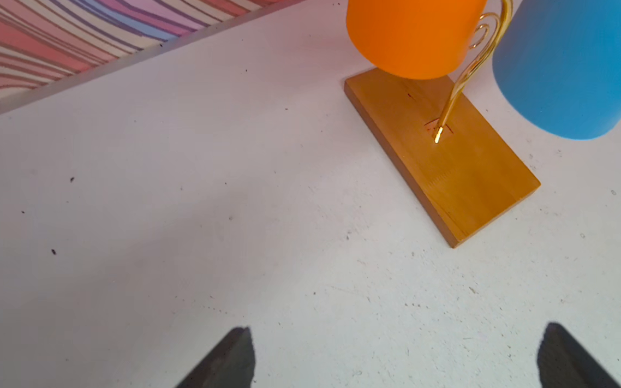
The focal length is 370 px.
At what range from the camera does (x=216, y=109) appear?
1.393 ft

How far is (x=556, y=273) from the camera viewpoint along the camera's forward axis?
12.84 inches

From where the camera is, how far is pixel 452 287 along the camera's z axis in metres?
0.33

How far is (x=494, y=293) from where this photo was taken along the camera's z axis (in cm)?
32.3

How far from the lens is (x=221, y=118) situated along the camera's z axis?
1.373ft

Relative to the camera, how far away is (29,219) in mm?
374

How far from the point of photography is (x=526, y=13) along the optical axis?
6.61 inches

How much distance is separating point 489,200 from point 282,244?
0.667 feet

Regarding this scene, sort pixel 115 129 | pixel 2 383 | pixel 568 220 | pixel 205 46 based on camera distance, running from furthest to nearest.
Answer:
pixel 205 46 > pixel 115 129 > pixel 568 220 > pixel 2 383

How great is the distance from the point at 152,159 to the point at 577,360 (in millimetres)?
390

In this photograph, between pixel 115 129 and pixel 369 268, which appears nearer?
pixel 369 268

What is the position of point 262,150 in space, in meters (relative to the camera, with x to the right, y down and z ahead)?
(-0.046, -0.044, 0.399)

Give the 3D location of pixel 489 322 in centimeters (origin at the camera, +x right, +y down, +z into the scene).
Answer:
(15.8, 10.6, 31.3)

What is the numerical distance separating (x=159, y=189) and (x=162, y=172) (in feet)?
0.06

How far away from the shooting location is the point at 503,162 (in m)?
0.36

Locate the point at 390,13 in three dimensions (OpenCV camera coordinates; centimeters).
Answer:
(4.2, -8.9, 18.0)

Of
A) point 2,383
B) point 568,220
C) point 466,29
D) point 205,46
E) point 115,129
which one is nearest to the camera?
point 466,29

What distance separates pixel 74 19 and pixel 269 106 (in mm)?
216

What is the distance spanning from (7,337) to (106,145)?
0.16 meters

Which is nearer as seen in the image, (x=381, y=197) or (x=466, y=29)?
(x=466, y=29)

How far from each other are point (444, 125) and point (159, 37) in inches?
14.50

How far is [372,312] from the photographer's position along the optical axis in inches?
12.73

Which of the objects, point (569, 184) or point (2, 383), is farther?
point (569, 184)
